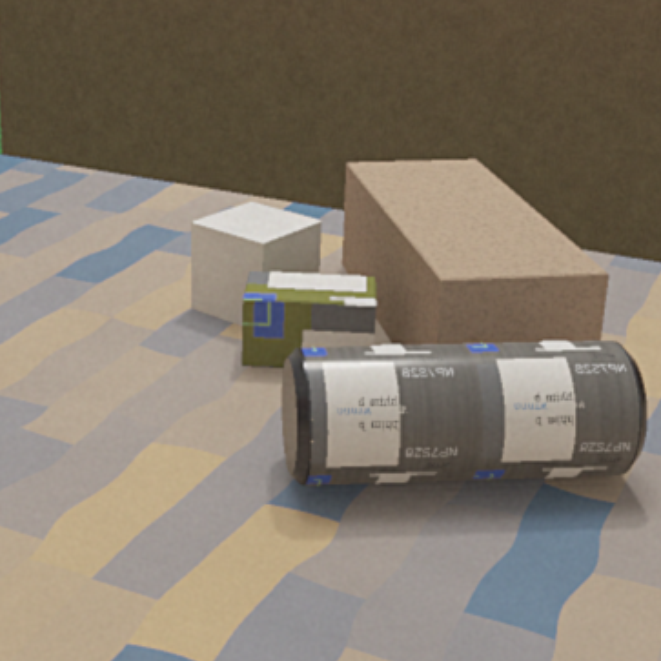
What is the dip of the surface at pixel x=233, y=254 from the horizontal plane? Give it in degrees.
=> 90°
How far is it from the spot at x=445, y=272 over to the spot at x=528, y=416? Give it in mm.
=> 93mm
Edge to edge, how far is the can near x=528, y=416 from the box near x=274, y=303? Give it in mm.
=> 67mm
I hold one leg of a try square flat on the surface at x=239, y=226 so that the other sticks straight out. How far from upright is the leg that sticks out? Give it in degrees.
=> 2°
